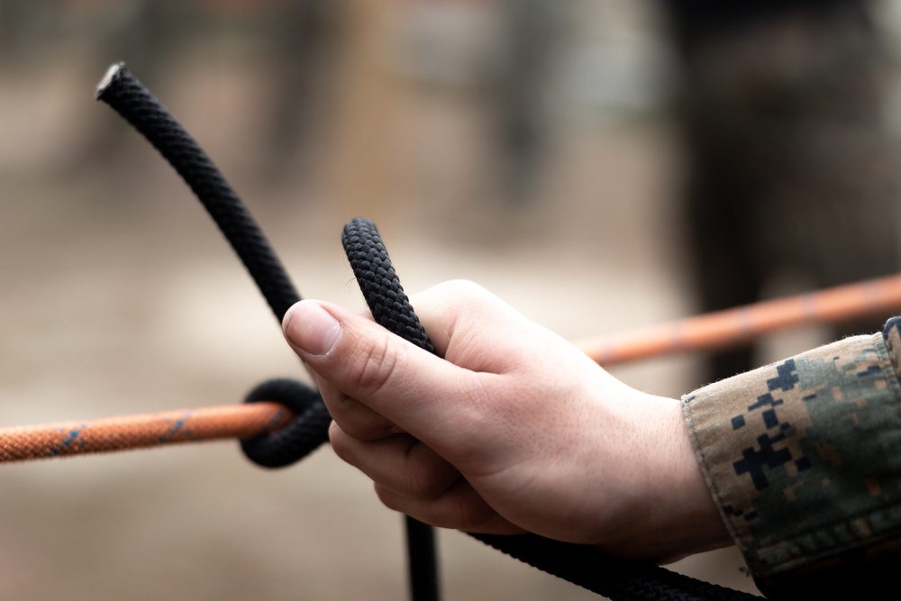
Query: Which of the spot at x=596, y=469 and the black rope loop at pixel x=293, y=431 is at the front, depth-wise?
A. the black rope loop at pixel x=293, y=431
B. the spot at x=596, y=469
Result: B
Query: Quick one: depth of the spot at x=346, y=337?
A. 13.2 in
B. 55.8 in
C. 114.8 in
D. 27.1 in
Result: A
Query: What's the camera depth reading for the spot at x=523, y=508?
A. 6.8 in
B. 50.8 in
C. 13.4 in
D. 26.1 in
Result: C
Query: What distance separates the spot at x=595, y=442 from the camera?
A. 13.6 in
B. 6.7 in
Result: A
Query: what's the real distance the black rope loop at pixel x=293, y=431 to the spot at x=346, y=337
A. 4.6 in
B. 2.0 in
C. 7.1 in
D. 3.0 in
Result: A
